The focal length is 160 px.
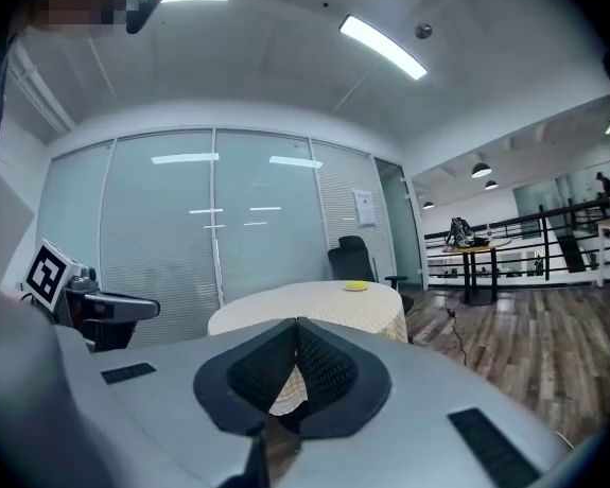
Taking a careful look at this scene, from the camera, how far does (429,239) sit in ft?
9.103

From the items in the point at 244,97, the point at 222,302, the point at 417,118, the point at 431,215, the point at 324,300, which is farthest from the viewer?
the point at 431,215

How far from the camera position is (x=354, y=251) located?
164.9 centimetres

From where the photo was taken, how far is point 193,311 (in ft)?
3.534

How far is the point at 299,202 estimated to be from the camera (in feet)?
5.261

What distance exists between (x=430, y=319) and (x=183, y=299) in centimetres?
252.9

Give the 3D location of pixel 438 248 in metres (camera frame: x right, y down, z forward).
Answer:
(2.611, 0.104, 2.654)

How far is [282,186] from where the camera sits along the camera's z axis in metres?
1.541

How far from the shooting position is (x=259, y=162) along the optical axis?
1461 mm

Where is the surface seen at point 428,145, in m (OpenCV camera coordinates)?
(2.160, -1.686, 2.155)

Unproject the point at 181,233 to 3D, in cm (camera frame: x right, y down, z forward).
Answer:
(-99.4, -7.8, 110.2)

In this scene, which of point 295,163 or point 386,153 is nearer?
point 295,163

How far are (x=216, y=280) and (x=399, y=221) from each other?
2.906 meters

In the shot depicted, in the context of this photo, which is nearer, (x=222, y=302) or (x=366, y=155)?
(x=222, y=302)

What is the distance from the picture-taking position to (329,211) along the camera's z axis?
1745 millimetres

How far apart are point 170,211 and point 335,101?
2759mm

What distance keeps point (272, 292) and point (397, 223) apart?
252.5 cm

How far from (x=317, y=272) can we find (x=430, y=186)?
341.4 cm

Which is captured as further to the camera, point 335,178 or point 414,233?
point 414,233

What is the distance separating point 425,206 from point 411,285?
6.073ft

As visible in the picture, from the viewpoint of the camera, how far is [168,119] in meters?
1.062

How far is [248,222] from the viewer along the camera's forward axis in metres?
1.363

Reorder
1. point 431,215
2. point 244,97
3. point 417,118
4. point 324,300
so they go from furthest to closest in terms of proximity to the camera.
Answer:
1. point 431,215
2. point 417,118
3. point 244,97
4. point 324,300
